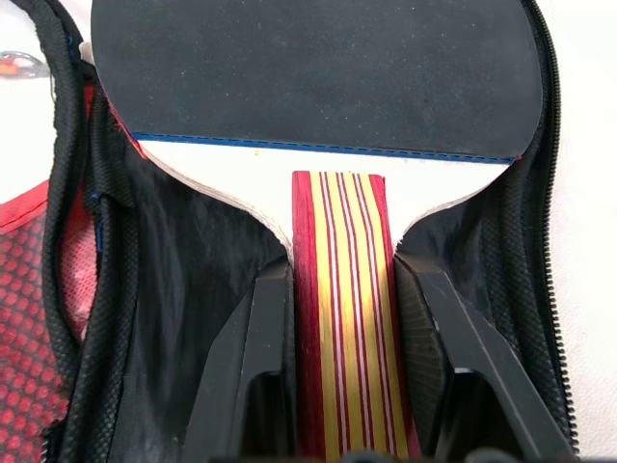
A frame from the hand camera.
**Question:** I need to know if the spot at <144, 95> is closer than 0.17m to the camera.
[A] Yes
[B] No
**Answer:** [A] Yes

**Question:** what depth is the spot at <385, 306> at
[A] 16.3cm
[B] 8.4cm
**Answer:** [B] 8.4cm

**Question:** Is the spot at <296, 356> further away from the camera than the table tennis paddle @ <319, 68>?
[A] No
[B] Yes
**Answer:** [A] No

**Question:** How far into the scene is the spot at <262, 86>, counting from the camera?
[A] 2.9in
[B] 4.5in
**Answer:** [B] 4.5in

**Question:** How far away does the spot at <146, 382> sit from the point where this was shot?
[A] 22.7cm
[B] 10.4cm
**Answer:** [B] 10.4cm

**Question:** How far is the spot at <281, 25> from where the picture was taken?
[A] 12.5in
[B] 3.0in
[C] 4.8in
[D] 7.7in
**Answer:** [C] 4.8in

